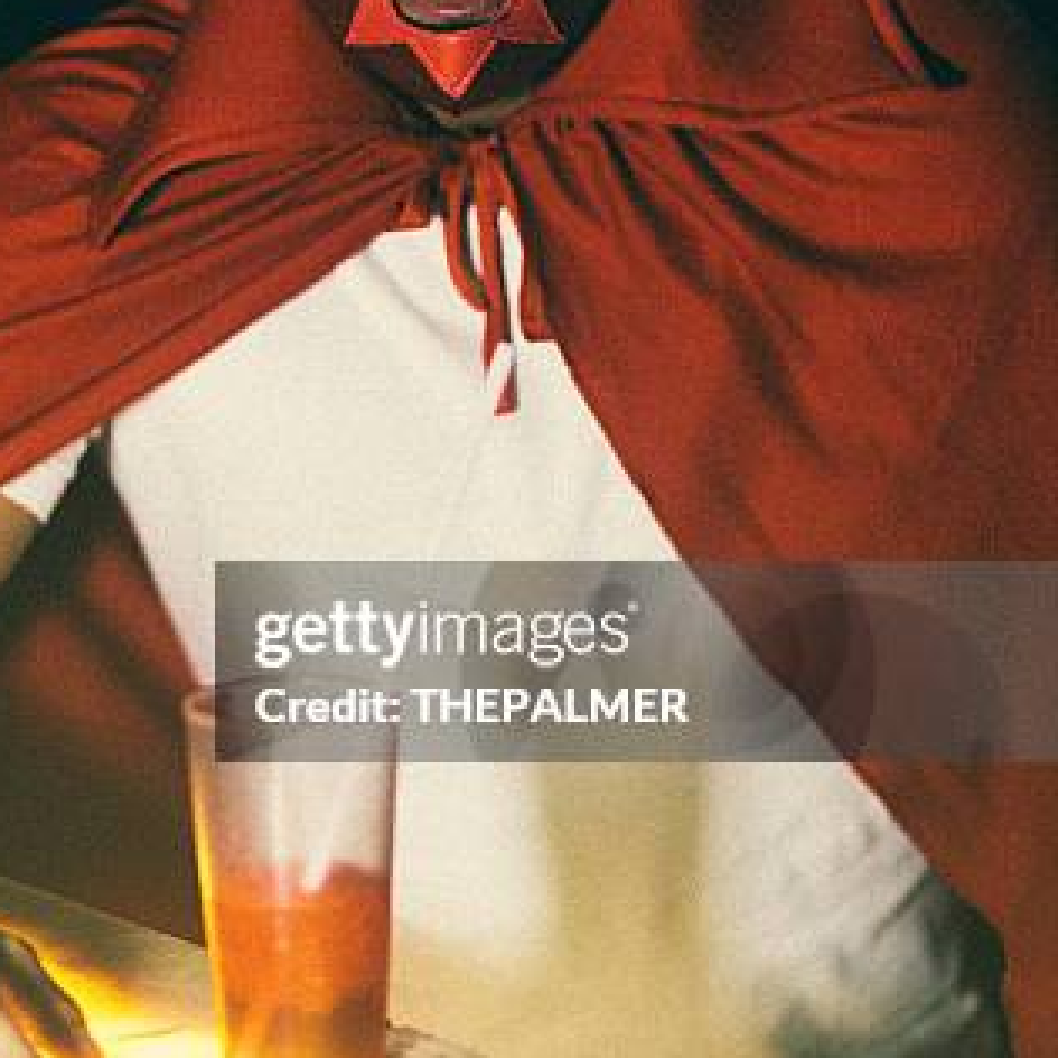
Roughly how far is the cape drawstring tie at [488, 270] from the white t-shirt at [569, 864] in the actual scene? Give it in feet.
0.8 feet

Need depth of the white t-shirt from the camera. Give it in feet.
5.1 feet

